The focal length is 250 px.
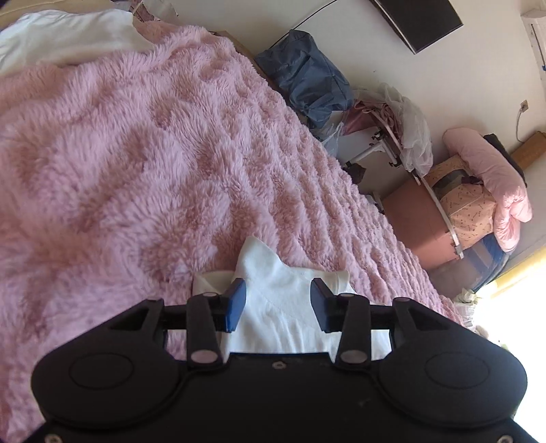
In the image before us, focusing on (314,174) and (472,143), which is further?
(472,143)

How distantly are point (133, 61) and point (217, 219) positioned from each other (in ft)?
0.708

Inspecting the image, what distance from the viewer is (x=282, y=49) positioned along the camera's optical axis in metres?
1.041

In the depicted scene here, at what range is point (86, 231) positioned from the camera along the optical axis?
13.0 centimetres

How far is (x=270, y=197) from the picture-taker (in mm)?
335

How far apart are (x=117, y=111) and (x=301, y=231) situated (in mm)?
274

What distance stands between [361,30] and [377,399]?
1575 mm

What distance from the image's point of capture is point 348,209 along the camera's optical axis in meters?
0.663

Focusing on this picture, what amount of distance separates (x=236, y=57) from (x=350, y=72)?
1.029 meters

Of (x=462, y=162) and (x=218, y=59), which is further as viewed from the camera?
(x=462, y=162)

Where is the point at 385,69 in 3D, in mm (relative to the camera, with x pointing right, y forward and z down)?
(622, 1212, -903)

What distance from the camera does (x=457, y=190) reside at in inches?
49.12

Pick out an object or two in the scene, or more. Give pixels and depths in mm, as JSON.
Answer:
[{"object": "pink fluffy blanket", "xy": [136, 153], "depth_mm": 189}]

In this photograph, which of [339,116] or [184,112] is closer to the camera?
[184,112]

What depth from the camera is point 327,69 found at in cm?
109.1

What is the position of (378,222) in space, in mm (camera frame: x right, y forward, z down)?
(351, 861, 0)

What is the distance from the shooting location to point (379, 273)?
1.816 feet

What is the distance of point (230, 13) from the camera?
1014 mm
